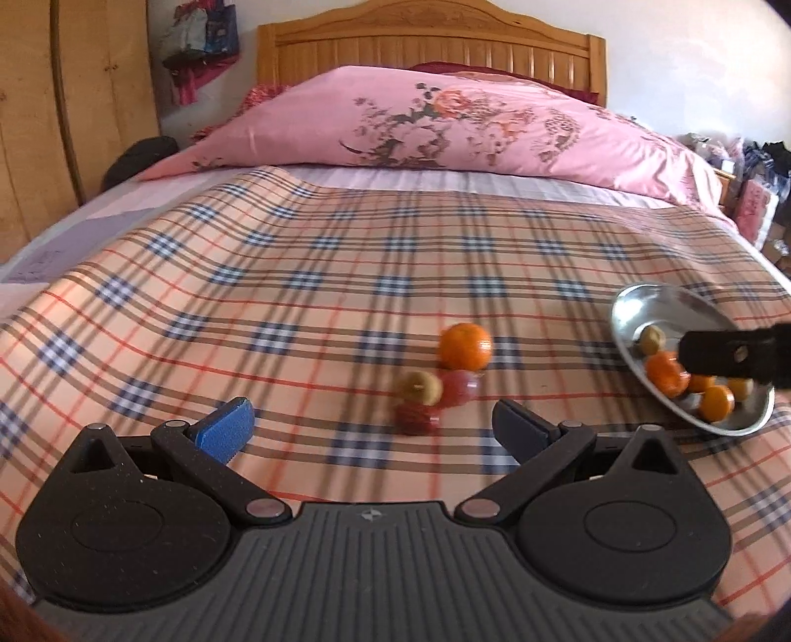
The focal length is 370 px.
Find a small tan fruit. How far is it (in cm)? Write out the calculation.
Position in the image: (418, 386)
Endpoints: (398, 381), (442, 393)
Span in pixels = sqrt((442 - 398)^2 + (393 - 381)^2) = 46 px
Real span ≈ 3.2 cm
Distance from the camera = focal length * real span / span in pixels = 370 * 3.2 / 46 = 25.7 cm
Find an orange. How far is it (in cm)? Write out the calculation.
Position in the image: (465, 344)
Endpoints: (438, 344), (492, 349)
Span in pixels = sqrt((492 - 438)^2 + (349 - 344)^2) = 54 px
Real span ≈ 4.3 cm
Distance from the camera = focal length * real span / span in pixels = 370 * 4.3 / 54 = 29.5 cm
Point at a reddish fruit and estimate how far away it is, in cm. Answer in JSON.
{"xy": [460, 384], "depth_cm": 25.2}
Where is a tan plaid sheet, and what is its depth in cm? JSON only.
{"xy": [278, 291], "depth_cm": 38.9}
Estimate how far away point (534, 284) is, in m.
0.375
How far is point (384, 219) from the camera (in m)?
0.538
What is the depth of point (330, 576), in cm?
4.4
